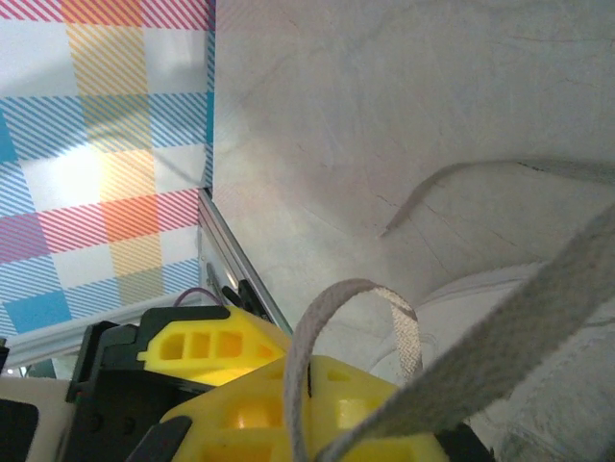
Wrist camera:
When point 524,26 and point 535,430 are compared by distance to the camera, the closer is point 524,26.
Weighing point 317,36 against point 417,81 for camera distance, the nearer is point 417,81.
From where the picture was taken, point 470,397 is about 6.2 centimetres away.
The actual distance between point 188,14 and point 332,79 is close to 32.8 centimetres.
